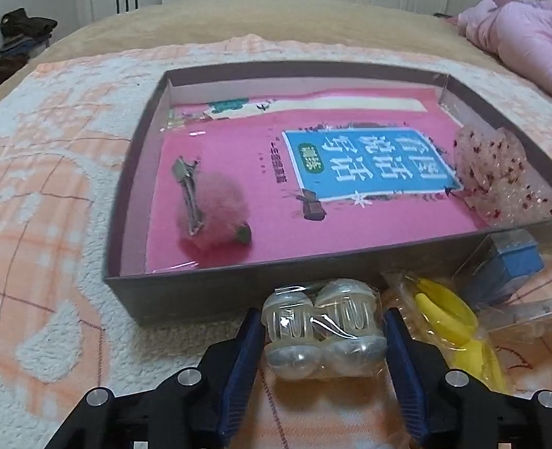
Measured from the camera, the surface at (449, 61) is 0.51 meters away.
Checking the surface at (189, 92) against the surface at (296, 425), the one with less depth is the surface at (296, 425).
From the lens, the surface at (488, 108) is about 0.25 meters away.
